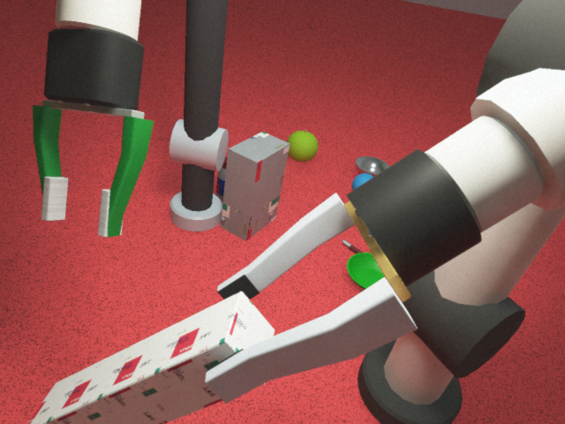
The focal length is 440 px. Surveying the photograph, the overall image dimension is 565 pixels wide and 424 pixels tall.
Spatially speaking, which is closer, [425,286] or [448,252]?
[448,252]

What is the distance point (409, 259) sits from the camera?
243 millimetres

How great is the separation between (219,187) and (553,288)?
687mm

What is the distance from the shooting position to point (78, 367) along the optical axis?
56.4cm

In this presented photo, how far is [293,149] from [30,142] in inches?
23.04

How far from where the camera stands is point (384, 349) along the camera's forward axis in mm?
620

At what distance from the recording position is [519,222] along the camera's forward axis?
0.40 m

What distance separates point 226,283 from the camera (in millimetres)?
331

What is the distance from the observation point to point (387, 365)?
584 millimetres

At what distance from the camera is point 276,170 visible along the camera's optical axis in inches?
31.18

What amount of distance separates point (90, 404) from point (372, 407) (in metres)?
0.39

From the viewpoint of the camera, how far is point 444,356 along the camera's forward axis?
46.9cm

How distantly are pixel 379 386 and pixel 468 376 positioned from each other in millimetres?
170

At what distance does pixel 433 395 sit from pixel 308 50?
165.9 centimetres

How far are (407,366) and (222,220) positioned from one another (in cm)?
42.9

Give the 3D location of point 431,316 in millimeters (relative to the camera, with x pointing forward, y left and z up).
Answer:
(474, -162, -114)

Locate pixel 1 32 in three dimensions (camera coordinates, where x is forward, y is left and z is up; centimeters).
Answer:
(148.7, 94.4, 60.3)

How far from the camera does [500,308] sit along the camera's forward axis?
0.45 m

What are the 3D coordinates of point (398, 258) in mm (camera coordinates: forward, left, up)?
(243, -65, -26)
